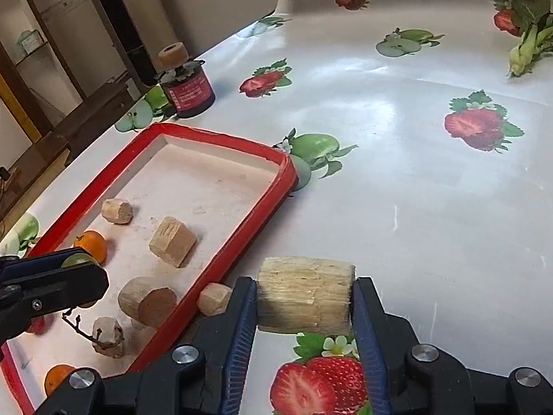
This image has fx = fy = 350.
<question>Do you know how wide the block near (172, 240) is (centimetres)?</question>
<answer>3.1 cm</answer>
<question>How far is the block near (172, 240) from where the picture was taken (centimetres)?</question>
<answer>25.6 cm</answer>
